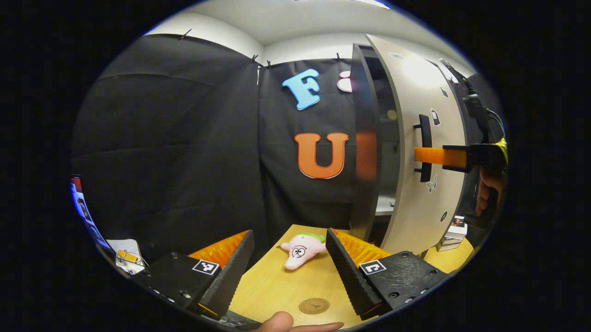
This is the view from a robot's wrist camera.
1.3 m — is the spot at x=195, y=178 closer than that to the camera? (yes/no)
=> Yes.
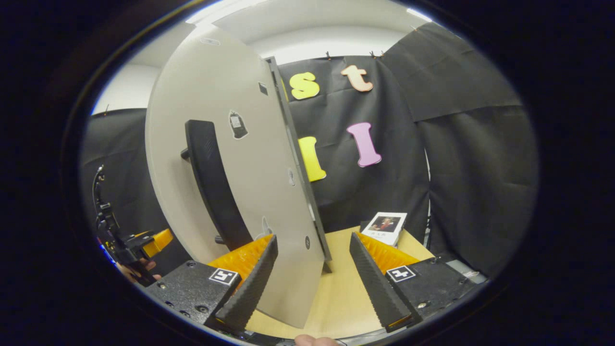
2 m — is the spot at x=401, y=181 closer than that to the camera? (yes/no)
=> Yes.
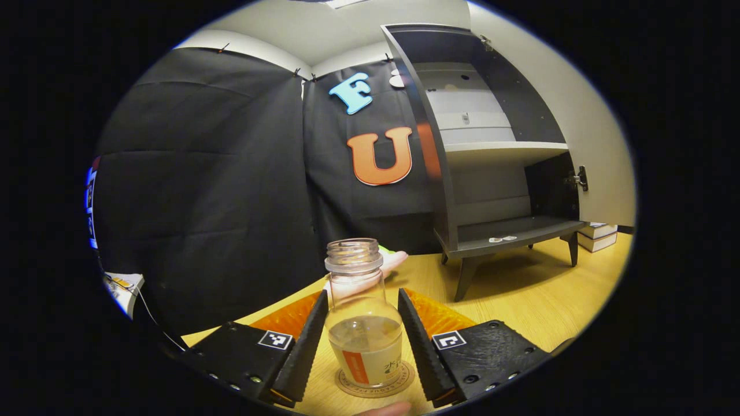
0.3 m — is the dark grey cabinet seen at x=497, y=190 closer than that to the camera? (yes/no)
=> No.
